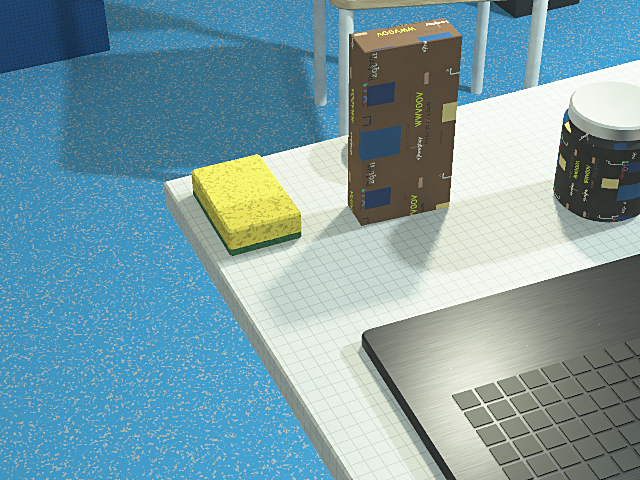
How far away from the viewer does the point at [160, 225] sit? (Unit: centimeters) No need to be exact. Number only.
231
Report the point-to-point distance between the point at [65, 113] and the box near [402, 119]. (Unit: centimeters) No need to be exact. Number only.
183
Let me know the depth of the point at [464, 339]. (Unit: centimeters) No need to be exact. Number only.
89
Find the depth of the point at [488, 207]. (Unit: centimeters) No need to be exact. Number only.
105
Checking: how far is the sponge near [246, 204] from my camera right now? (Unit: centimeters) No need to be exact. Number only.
101
